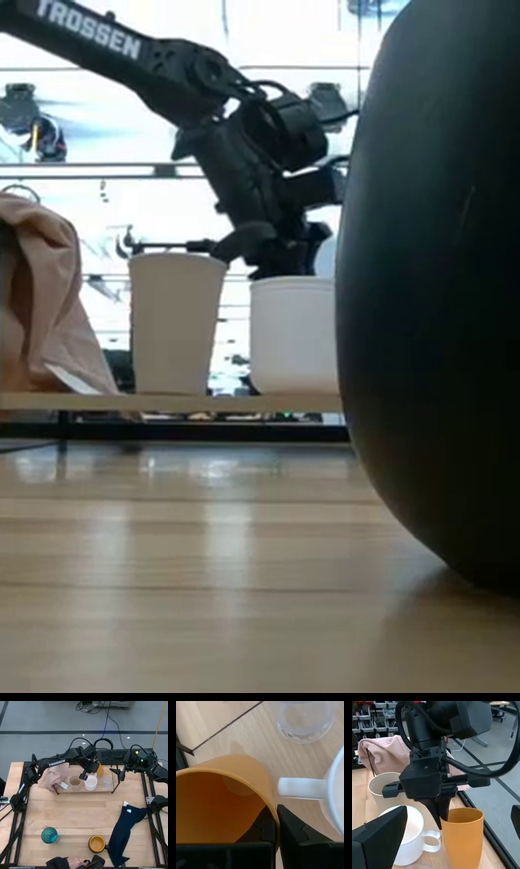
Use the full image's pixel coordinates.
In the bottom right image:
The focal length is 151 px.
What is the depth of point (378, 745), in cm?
37.1
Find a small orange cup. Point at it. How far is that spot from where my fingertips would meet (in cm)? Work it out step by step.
Where the fingertips would meet: at (458, 811), depth: about 10.9 cm
Small orange cup: at (463, 830), depth: about 23.9 cm
Forward = object depth - fingertip depth = 23.9 - 10.9 = 13.0 cm
Right of the fingertips: about 2.0 cm
Down from the fingertips: about 5.4 cm
Total distance = sqrt(forward^2 + right^2 + down^2) = sqrt(13.0^2 + 2.0^2 + 5.4^2) = 14.2 cm
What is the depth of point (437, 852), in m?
0.329
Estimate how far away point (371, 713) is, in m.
1.897
